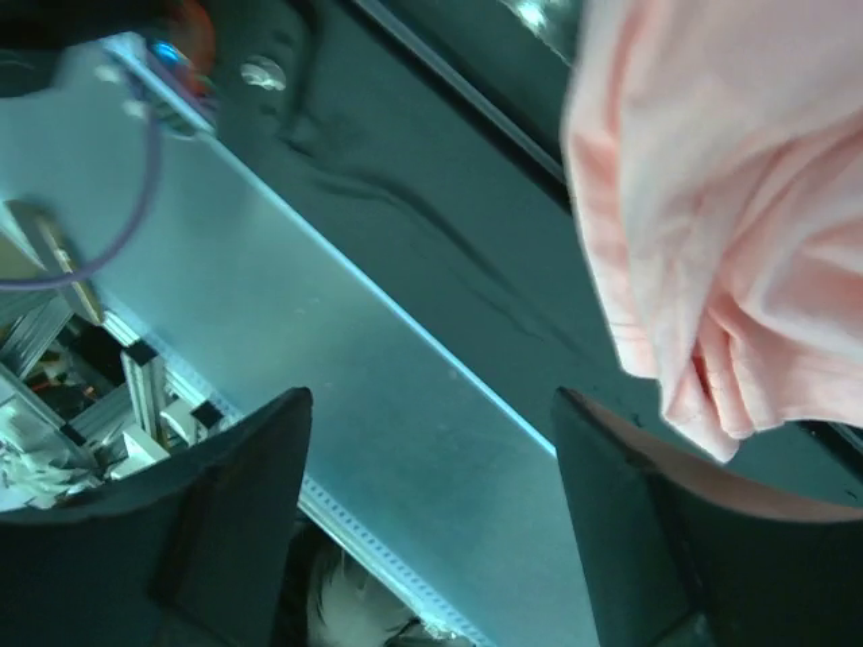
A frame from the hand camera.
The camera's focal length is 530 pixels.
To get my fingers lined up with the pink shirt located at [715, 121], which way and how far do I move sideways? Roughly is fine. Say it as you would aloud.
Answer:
right eight centimetres
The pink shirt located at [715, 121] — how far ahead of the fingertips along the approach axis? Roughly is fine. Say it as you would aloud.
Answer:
six centimetres
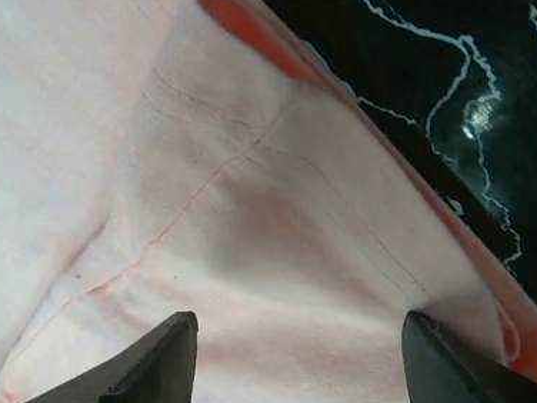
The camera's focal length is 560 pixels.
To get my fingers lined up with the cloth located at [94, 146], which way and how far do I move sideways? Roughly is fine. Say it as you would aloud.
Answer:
left six centimetres
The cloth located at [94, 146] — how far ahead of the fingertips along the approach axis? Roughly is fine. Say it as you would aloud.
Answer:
six centimetres
